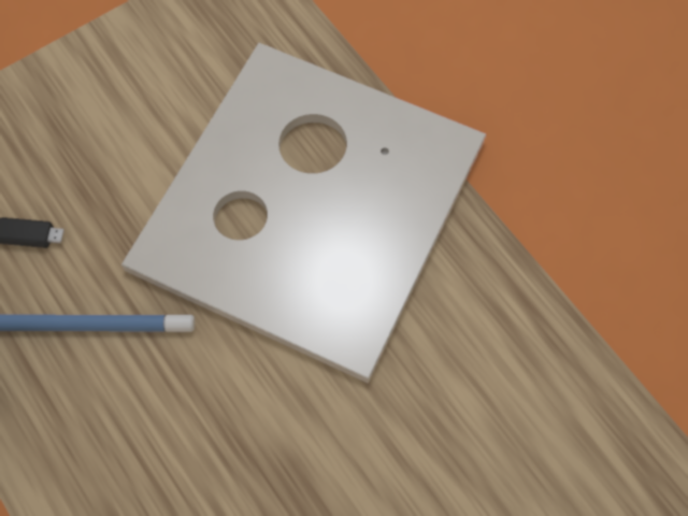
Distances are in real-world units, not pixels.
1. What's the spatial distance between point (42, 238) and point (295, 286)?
0.134 metres
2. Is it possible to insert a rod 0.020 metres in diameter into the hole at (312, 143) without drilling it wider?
Yep
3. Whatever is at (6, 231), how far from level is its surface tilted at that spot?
1°
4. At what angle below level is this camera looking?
67°
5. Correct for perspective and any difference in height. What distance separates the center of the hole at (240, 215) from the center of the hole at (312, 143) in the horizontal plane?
0.057 metres
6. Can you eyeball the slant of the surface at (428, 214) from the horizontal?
0°
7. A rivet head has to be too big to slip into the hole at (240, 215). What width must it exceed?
0.029 metres
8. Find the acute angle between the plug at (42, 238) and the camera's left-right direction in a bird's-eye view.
6°
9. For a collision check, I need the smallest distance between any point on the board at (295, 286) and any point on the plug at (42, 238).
0.036 metres
